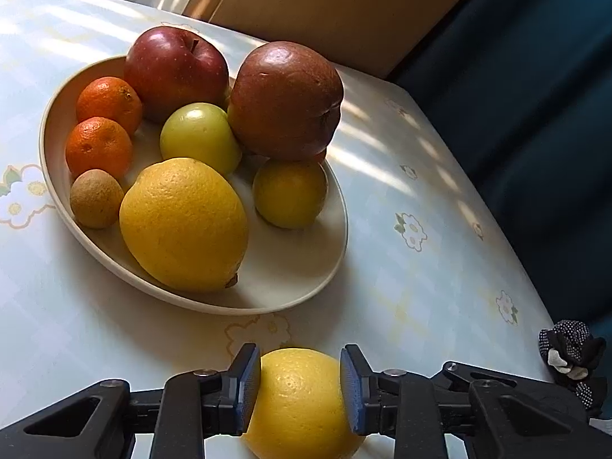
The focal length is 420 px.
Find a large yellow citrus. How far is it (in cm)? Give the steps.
Position in the image: (185, 228)
Endpoints: (151, 274), (222, 177)
Span in pixels = √((222 − 151)² + (274 − 177)²) = 120 px
Real span ≈ 5.3 cm
Depth = focal length × real span ÷ span in pixels = 420 × 5.3 ÷ 120 = 18.6 cm
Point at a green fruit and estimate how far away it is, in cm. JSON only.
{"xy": [197, 131], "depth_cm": 21.2}
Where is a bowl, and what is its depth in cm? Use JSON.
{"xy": [285, 266], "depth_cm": 25.3}
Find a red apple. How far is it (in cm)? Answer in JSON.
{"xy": [172, 67], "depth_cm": 21.5}
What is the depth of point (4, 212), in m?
0.170
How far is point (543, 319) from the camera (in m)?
0.465
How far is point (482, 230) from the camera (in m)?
0.485
